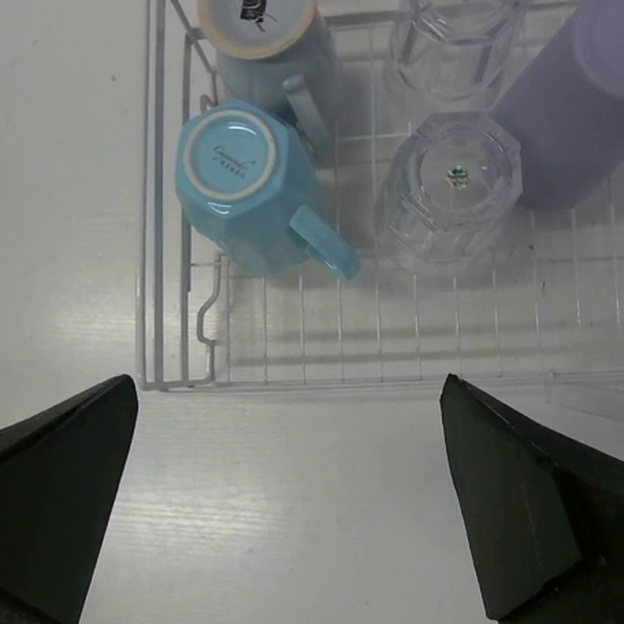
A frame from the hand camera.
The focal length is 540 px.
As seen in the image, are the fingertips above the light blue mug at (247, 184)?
No.
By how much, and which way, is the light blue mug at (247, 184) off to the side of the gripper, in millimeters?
Left 25 mm.
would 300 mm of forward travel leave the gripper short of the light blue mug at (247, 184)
No.
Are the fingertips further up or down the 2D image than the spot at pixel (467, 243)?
Down.
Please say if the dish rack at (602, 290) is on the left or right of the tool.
Right.
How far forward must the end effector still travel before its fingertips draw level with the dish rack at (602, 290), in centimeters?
Roughly 19.2 cm.
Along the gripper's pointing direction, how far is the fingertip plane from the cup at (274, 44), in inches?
Roughly 8.6 in.
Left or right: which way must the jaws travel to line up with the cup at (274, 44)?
Left.
